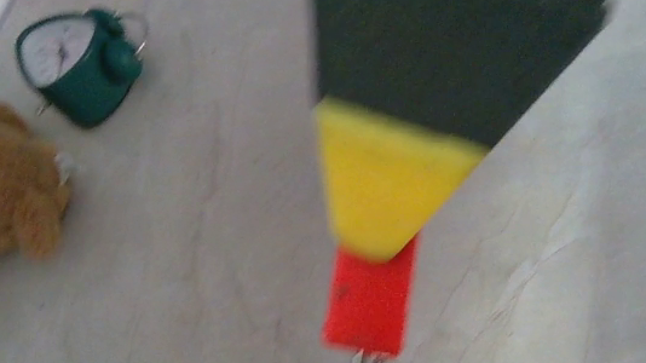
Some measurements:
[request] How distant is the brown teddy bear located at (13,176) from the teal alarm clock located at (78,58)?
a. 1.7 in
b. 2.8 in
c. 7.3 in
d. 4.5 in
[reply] d
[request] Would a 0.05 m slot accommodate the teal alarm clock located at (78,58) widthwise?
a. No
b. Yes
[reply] a
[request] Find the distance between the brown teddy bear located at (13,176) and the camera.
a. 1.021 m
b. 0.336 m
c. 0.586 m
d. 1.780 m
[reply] b
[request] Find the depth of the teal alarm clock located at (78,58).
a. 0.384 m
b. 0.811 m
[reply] a
